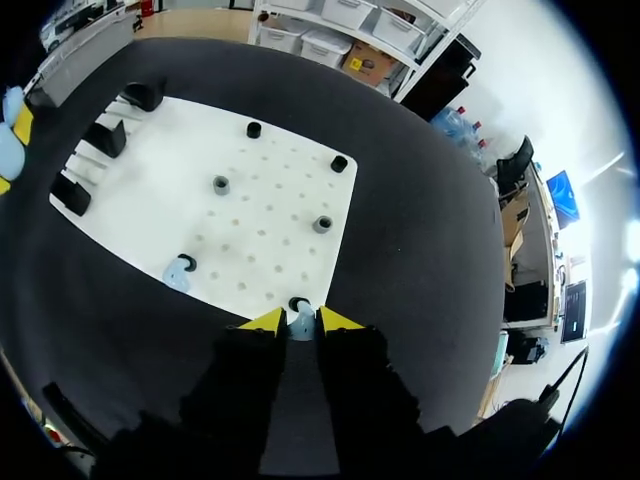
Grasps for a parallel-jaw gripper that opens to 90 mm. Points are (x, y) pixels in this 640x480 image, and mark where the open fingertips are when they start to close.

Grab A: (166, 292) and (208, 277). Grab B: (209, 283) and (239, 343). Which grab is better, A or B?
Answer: A

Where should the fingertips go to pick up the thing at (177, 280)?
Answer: [[163, 269], [211, 276]]

